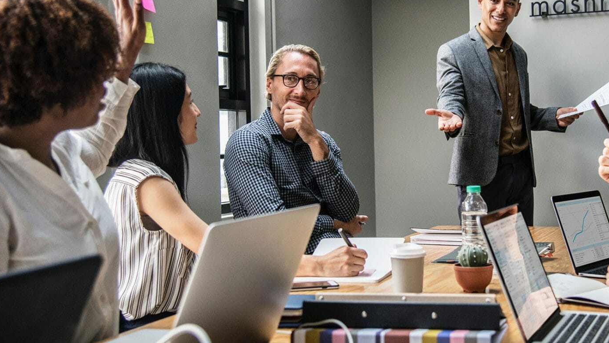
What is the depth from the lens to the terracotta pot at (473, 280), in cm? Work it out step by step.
Edge pixels: (454, 277), (492, 277)
True size across the line of sight ≈ 7.9 cm
Size in pixels = 492 − 454 = 38 px
Focal length ≈ 670 px
Distance from the camera = focal length × true size ÷ size in pixels = 670 × 7.9 ÷ 38 = 139.3 cm
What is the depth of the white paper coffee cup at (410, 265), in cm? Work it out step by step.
Edge pixels: (408, 242), (408, 293)
True size across the line of sight ≈ 10.4 cm
Size in pixels = 293 − 242 = 51 px
Distance from the camera = focal length × true size ÷ size in pixels = 670 × 10.4 ÷ 51 = 136.6 cm
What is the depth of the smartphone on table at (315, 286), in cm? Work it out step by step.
Edge pixels: (291, 287), (339, 285)
True size across the line of sight ≈ 10.7 cm
Size in pixels = √((339 − 291)² + (287 − 285)²) = 48 px
Distance from the camera = focal length × true size ÷ size in pixels = 670 × 10.7 ÷ 48 = 149.4 cm
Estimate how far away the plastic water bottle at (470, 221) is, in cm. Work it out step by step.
Edge pixels: (474, 185), (474, 246)
True size across the line of sight ≈ 17.3 cm
Size in pixels = 246 − 185 = 61 px
Distance from the camera = focal length × true size ÷ size in pixels = 670 × 17.3 ÷ 61 = 190.0 cm
